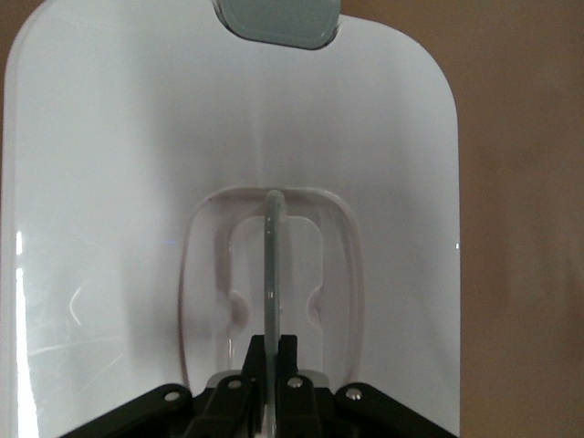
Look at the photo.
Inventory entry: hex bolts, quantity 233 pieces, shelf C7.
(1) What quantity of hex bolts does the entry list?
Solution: 233 pieces
(2) Measure the thin upright handle at (272,264) to point (512,269), straight line. I need it in millimetres.
Solution: 345 millimetres.
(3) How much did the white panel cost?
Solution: I can't tell its price from a photo.
(4) How far from the camera would you say the thin upright handle at (272,264) is? I need it in millimetres.
Solution: 189 millimetres.
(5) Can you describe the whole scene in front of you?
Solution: A glossy white panel with rounded corners fills most of the view, with a grey-green tab at its top edge and a brown surface around it. In the middle is a clear, rounded piece with a thin upright strip, and the black jaws of my gripper are closed around the strip's lower part.
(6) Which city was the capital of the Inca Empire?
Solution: Cusco was the capital of the Inca Empire.
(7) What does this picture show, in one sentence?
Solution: It shows a black gripper at a thin, translucent upright piece on a shiny white panel with rounded corners, set against a brown background.
